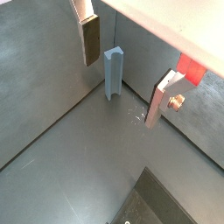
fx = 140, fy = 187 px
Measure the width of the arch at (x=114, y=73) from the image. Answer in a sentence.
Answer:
The physical width of the arch at (x=114, y=73) comes out to 4.1 centimeters.
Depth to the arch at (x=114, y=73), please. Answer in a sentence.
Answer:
From the lens, the arch at (x=114, y=73) is about 34.5 centimeters away.
